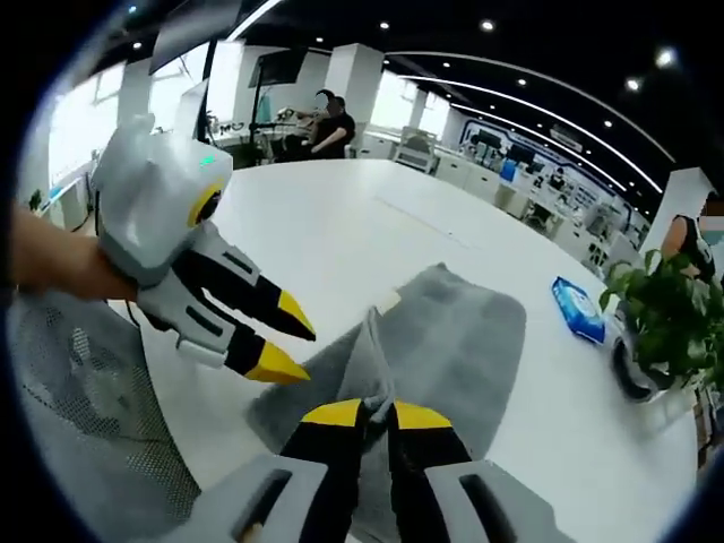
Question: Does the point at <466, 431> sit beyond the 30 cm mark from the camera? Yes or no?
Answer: No

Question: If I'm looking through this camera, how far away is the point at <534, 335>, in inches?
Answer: 12.0 in

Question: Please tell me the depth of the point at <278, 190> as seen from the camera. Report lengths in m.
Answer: 0.530 m

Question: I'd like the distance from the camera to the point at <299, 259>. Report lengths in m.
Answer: 0.331 m

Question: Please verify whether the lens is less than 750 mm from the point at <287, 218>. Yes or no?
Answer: Yes

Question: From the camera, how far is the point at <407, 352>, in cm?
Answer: 22.8 cm

